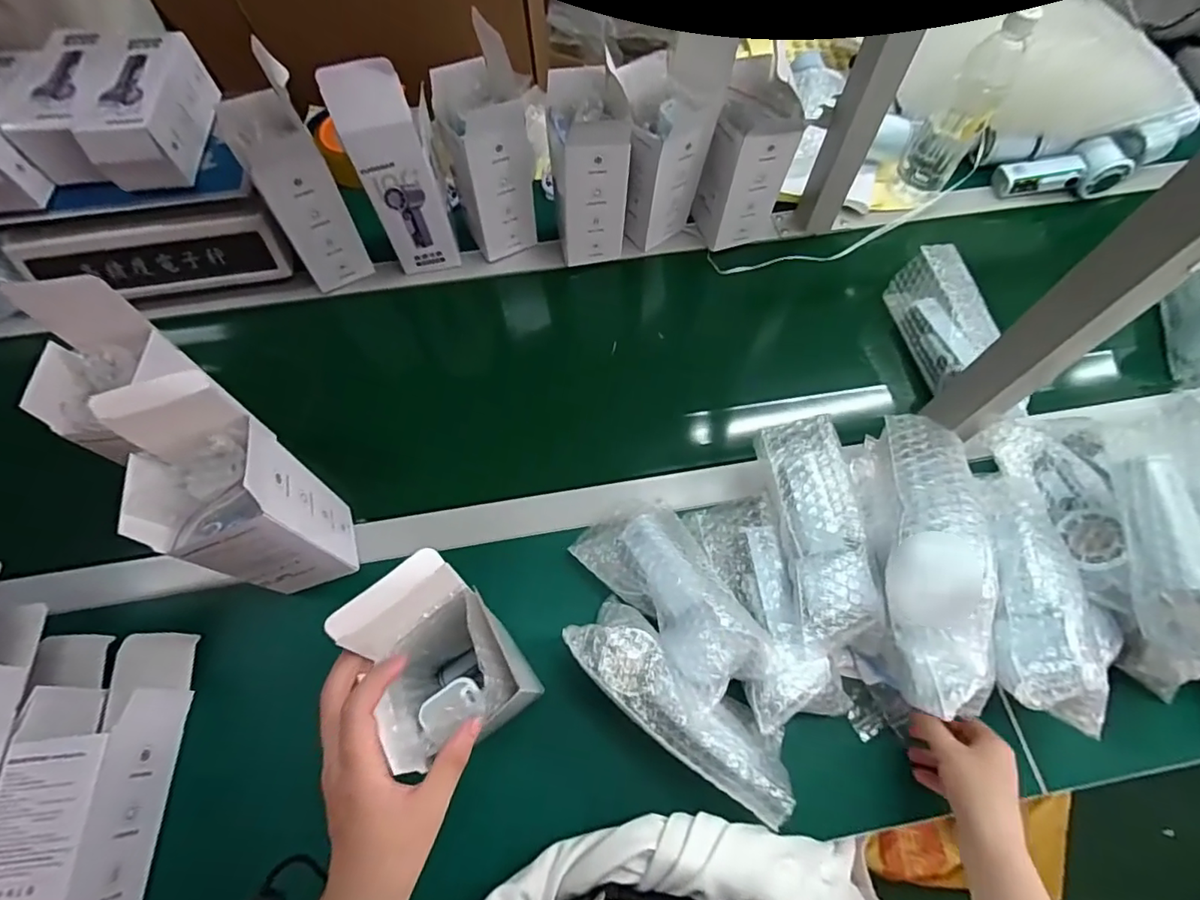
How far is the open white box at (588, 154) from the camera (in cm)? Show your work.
Edges: (584, 65), (601, 262)
Real span ≈ 22.6 cm
Span in the image = √((601 − 584)² + (262 − 65)²) = 198 px
Focal length ≈ 550 px
Distance from the camera = focal length × real span ÷ span in the image = 550 × 22.6 ÷ 198 = 62.8 cm
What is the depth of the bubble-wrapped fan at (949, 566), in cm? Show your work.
Edges: (941, 425), (941, 719)
Real span ≈ 24.1 cm
Span in the image = 719 − 425 = 294 px
Distance from the camera = focal length × real span ÷ span in the image = 550 × 24.1 ÷ 294 = 45.1 cm
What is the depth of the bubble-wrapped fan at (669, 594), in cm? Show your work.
Edges: (610, 519), (749, 679)
Real span ≈ 18.8 cm
Span in the image = √((749 − 610)² + (679 − 519)²) = 212 px
Distance from the camera = focal length × real span ÷ span in the image = 550 × 18.8 ÷ 212 = 48.8 cm
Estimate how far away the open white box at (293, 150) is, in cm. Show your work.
Edges: (250, 36), (358, 279)
Real span ≈ 29.1 cm
Span in the image = √((358 − 250)² + (279 − 36)²) = 266 px
Distance from the camera = focal length × real span ÷ span in the image = 550 × 29.1 ÷ 266 = 60.2 cm
